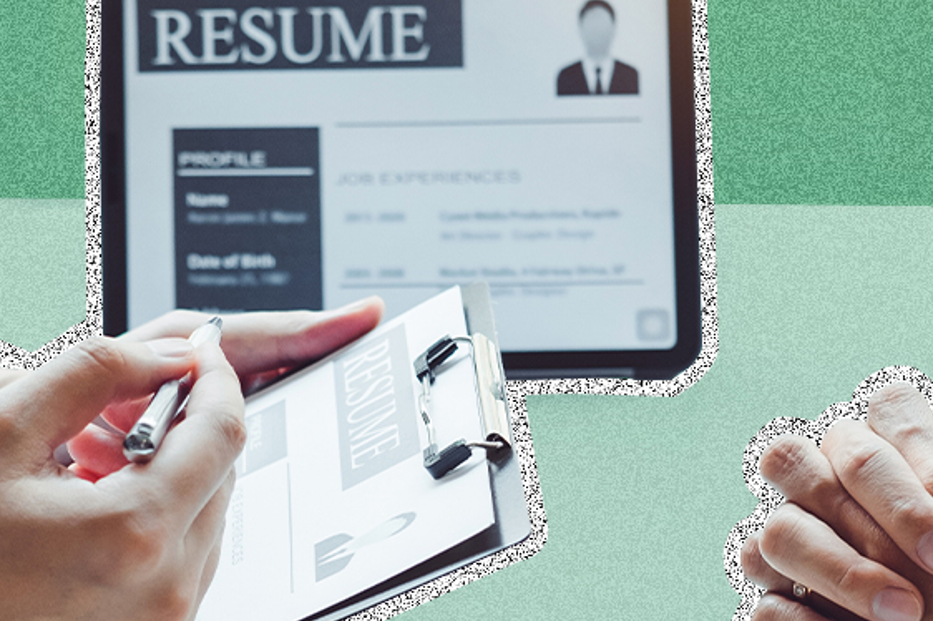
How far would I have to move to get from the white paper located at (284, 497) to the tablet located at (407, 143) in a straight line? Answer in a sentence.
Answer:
It's about 301 millimeters.
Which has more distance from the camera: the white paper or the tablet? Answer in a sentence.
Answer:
The farther one is the tablet.
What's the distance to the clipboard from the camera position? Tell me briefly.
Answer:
1115 millimeters.
